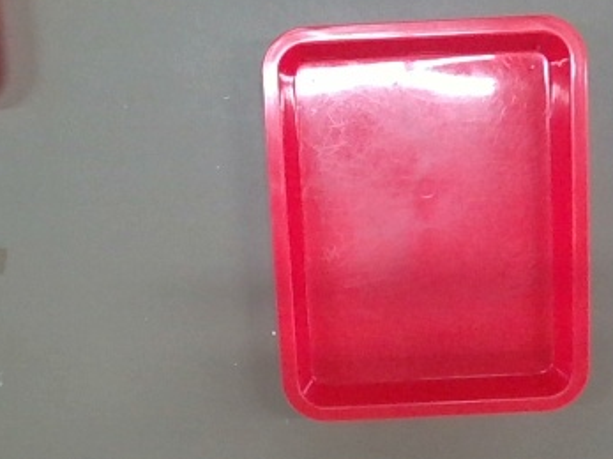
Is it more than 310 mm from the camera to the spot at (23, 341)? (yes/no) Yes.
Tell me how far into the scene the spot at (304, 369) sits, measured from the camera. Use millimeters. 602 mm.
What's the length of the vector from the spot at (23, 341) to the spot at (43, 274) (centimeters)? Just about 6.6 cm.
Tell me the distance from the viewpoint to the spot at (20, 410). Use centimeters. The depth is 64.7 cm.
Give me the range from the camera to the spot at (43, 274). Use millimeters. I'd estimate 629 mm.
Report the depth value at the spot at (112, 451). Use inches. It's roughly 25.4 in from the lens.
